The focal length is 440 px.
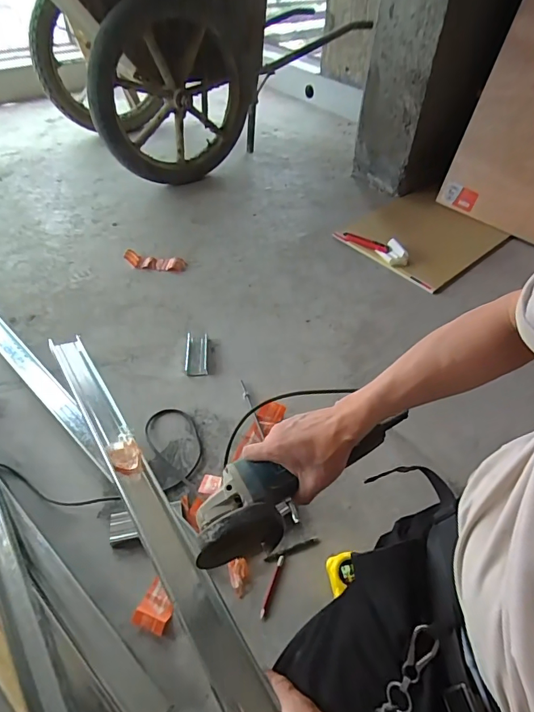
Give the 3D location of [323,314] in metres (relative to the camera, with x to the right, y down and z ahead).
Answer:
(0.148, -0.111, 1.137)

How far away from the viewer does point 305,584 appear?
2.373 feet

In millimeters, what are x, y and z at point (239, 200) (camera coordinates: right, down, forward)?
(-96, -537, 1485)

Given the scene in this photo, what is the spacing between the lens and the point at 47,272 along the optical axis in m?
1.20

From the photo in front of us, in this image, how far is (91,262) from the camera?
1227 mm

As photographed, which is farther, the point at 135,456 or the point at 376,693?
the point at 135,456

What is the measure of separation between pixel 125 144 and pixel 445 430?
1.24 meters

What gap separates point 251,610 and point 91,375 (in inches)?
17.87

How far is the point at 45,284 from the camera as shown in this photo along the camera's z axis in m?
1.17

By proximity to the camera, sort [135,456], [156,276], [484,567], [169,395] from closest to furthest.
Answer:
[484,567], [135,456], [169,395], [156,276]

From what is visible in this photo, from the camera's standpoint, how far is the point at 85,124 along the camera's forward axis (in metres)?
1.70

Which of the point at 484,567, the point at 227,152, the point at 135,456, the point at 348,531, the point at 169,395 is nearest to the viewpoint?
the point at 484,567

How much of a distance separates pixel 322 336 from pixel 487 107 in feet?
3.01

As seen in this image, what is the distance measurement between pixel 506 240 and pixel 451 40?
0.61m

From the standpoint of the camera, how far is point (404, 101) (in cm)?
141.4

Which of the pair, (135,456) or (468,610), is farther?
(135,456)

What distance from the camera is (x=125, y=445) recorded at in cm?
63.8

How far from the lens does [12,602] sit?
659 mm

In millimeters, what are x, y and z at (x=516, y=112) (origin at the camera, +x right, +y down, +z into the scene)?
(732, -717, 1246)

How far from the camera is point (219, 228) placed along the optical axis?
1.35 m

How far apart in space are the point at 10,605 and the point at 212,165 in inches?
56.81

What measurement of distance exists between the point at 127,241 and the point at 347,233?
67.4 cm
